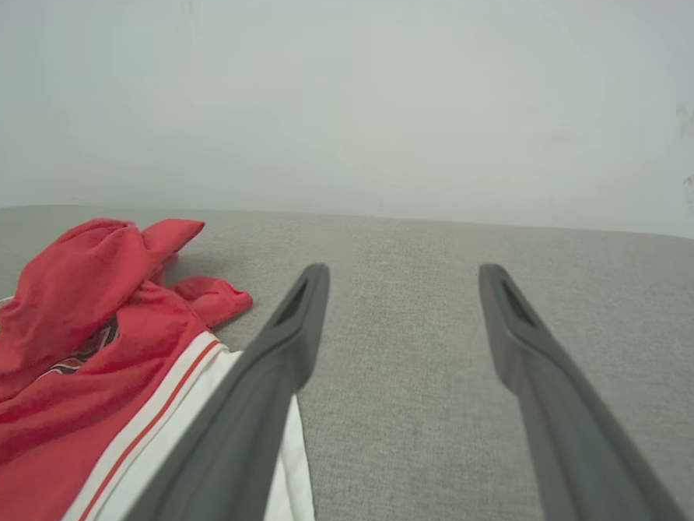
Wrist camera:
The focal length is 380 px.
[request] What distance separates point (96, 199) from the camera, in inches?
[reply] 32.4
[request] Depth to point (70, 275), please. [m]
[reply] 0.266
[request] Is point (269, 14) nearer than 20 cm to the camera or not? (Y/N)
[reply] N
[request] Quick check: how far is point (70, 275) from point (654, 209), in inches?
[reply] 27.4
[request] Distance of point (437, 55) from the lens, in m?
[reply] 0.502
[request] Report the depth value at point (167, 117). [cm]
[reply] 67.5
